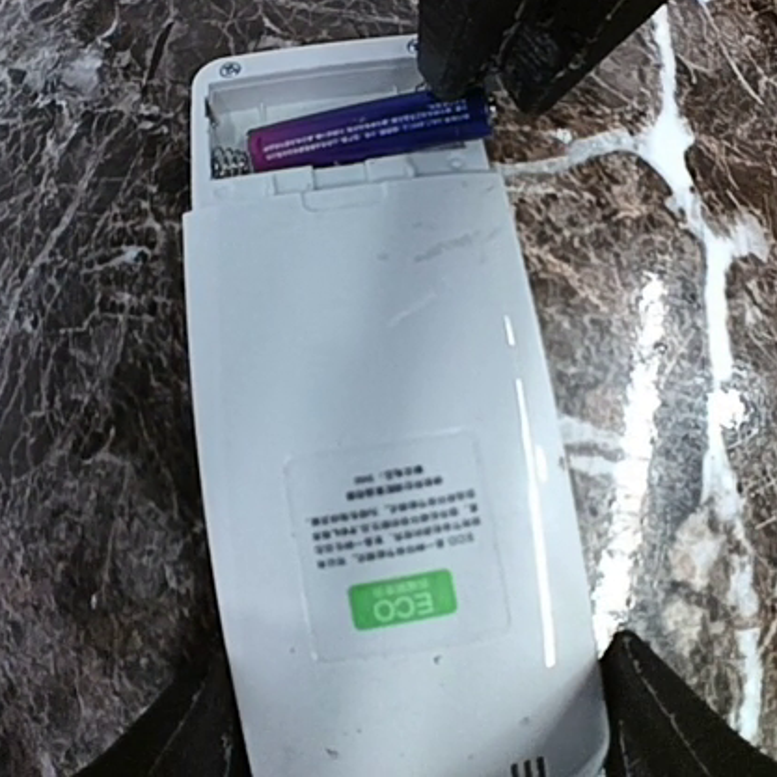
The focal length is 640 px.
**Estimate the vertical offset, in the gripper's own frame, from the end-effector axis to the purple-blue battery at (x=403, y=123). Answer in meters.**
up by 0.077 meters

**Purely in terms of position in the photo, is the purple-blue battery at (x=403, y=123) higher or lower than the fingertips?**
higher

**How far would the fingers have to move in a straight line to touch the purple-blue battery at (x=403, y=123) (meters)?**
roughly 0.089 meters

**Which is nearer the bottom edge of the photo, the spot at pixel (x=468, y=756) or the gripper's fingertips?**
the spot at pixel (x=468, y=756)

